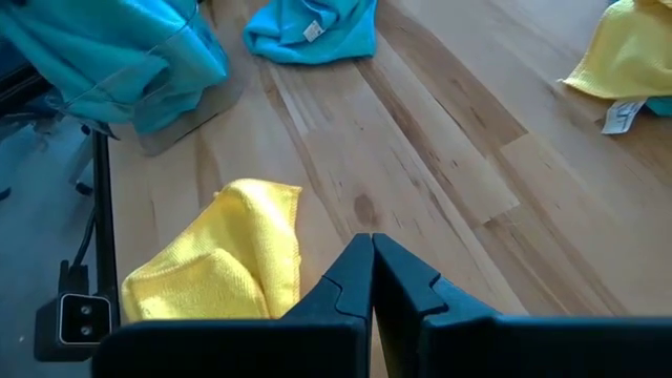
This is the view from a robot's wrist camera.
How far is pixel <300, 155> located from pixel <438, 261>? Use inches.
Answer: About 6.5 in.
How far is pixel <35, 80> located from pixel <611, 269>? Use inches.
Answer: About 29.8 in.
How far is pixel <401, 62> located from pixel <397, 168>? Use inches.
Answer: About 5.0 in.
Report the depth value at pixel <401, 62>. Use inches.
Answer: About 14.1 in.
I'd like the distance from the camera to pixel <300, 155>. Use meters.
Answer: About 0.341 m.
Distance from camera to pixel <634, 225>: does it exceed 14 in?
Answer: No.
